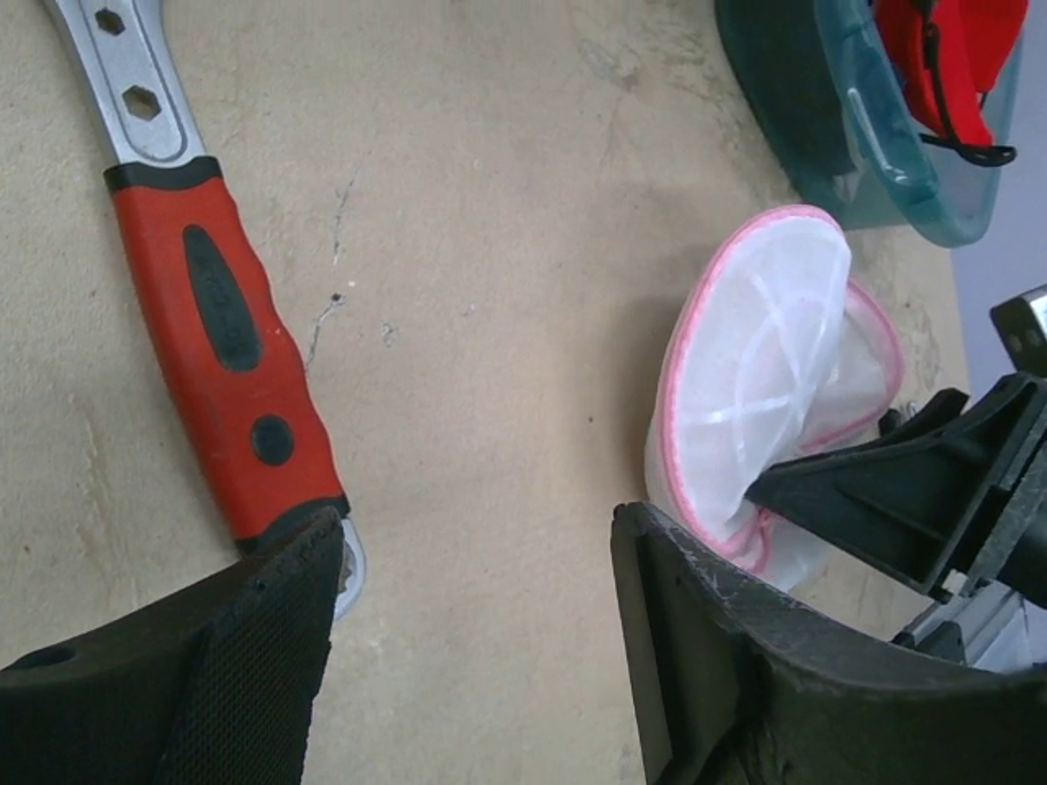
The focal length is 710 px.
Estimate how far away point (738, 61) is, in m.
0.409
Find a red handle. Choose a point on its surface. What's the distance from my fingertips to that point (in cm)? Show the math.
Where the fingertips would meet: pixel (488, 518), depth ≈ 14.8 cm
Red handle: pixel (223, 342), depth ≈ 18.6 cm
Ahead = object depth − fingertip depth = 18.6 − 14.8 = 3.8 cm
Right of the fingertips ≈ -7.3 cm
Down from the fingertips ≈ -4.0 cm
Distance = √(ahead² + right² + down²) = √(3.8² + (-7.3)² + (-4.0)²) = 9.2 cm
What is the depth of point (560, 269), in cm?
29.8
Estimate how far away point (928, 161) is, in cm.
37.5
